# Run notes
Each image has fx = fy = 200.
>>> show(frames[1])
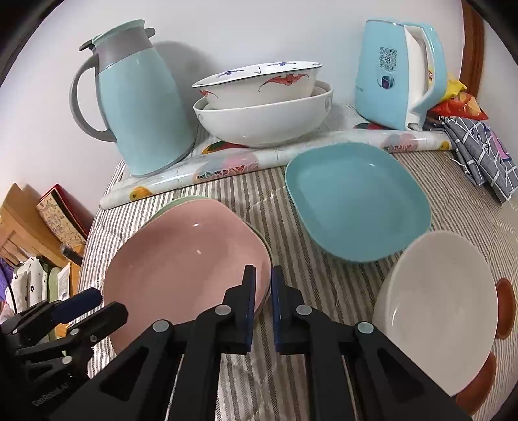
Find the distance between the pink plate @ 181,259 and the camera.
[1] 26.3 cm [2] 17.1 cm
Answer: [2] 17.1 cm
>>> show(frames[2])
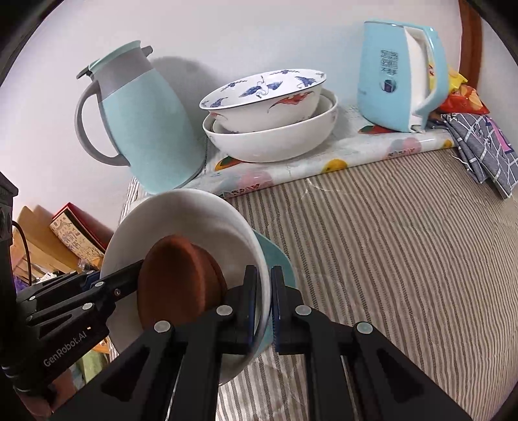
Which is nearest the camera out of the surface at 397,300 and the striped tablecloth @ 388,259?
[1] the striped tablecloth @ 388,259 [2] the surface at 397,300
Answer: [2] the surface at 397,300
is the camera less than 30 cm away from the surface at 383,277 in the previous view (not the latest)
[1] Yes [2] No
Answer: [1] Yes
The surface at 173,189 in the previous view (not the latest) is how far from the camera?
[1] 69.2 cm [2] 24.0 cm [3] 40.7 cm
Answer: [2] 24.0 cm
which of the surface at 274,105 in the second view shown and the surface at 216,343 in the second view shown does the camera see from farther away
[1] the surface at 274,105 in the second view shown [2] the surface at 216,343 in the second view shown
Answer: [1] the surface at 274,105 in the second view shown
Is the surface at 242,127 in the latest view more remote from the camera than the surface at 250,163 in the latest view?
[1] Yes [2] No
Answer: [2] No
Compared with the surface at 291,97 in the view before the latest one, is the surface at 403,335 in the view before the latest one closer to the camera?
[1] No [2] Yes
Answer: [2] Yes
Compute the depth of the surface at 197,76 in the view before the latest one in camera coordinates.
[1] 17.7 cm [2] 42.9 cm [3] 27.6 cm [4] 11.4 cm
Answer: [3] 27.6 cm
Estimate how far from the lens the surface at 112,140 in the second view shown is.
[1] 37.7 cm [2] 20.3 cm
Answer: [2] 20.3 cm
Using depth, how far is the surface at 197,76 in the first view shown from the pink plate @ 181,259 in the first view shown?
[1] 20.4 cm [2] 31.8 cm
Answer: [2] 31.8 cm
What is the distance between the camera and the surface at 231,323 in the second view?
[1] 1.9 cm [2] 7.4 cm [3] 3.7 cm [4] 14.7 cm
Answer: [2] 7.4 cm
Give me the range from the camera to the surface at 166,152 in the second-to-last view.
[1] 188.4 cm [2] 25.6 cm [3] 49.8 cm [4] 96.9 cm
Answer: [2] 25.6 cm
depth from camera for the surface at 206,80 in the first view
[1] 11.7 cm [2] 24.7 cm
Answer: [2] 24.7 cm
